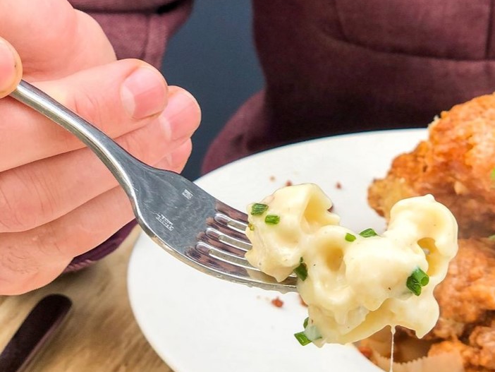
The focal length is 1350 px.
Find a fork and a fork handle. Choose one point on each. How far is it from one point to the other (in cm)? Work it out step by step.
Fork: at (167, 205), depth ≈ 39.0 cm
Fork handle: at (81, 131), depth ≈ 37.5 cm
Difference across the image ≈ 3.0 cm
Depth difference = 39.0 − 37.5 = 1.5 cm
Total distance = √(difference across the image² + depth difference²) = √(3.0² + 1.5²) = 3.4 cm
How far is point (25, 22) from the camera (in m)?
0.416
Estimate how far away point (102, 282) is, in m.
0.582
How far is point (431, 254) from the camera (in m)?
0.392
